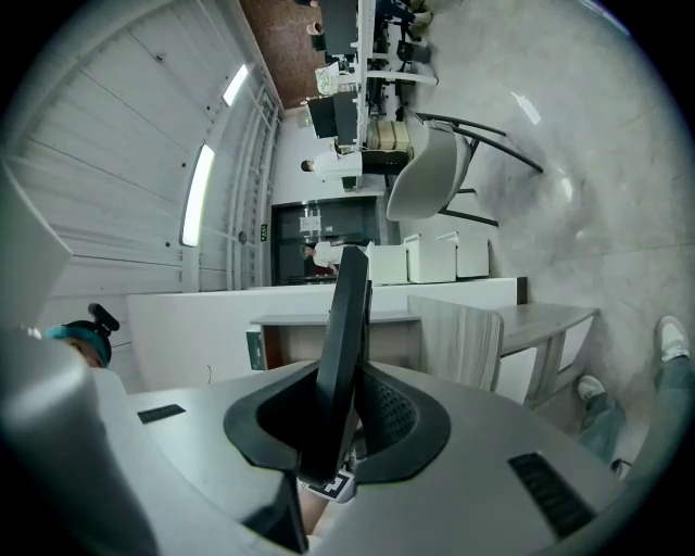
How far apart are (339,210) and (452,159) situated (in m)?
2.868

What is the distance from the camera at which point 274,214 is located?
3.137 m

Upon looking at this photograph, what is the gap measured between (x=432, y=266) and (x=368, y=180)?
2.646 m

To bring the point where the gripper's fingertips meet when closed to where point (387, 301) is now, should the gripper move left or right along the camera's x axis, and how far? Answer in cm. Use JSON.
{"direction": "right", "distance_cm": 15.9}

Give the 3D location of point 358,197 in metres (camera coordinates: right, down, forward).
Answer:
(0.225, -1.560, 2.963)

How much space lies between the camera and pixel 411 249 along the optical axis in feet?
3.383

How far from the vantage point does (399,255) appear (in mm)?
1085

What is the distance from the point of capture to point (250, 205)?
2.651 meters

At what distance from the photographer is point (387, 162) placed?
176.7 centimetres

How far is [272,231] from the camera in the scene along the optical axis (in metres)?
3.147

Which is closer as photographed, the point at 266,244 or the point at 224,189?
the point at 224,189

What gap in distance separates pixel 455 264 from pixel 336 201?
2.720m

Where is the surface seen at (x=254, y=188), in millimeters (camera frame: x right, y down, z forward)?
(-1791, -1740, 2704)

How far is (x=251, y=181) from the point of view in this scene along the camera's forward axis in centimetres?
256.7

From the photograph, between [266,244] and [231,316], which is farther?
[266,244]

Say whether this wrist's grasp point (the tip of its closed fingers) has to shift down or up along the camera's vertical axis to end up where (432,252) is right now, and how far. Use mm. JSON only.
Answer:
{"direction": "up", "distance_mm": 208}

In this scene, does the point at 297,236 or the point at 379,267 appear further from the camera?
the point at 297,236

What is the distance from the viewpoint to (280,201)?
3076 mm

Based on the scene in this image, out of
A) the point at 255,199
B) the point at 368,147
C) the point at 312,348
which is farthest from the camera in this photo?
the point at 255,199

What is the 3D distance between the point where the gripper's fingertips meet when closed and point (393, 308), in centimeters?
53.8

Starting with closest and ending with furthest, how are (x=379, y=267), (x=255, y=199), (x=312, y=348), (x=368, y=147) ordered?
(x=312, y=348), (x=379, y=267), (x=368, y=147), (x=255, y=199)

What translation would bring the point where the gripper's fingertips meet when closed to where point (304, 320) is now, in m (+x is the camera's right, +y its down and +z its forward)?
(-0.139, 0.094, 0.437)

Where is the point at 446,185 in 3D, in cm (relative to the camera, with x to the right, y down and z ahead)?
(34.0, -31.8, 46.6)

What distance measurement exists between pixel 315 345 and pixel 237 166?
123.22 inches

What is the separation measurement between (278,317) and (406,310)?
1.604 ft

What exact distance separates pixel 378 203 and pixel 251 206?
7.810ft

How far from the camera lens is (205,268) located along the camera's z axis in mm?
1807
